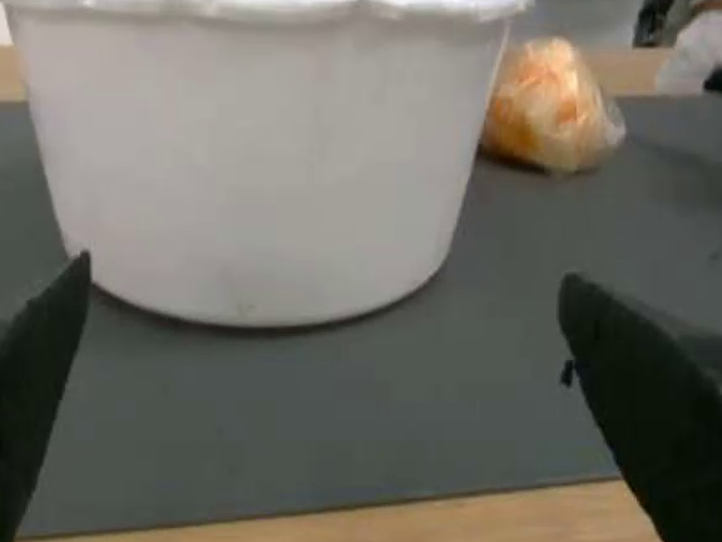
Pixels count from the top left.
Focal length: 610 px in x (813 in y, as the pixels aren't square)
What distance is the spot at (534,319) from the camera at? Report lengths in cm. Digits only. 27
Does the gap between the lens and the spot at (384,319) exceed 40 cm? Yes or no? no
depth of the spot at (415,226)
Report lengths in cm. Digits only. 25
